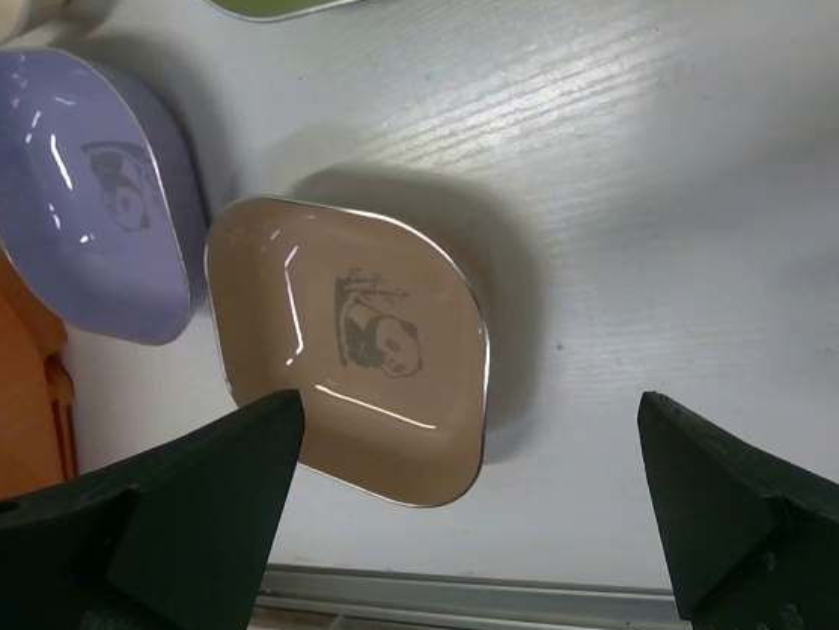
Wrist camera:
Is the hand placed to the left of the lilac plate at (101, 226)? Return a boolean. False
If the camera-carrying gripper advances 10 centimetres, do the fingertips travel past the point even with the lilac plate at (101, 226)? Return a boolean. False
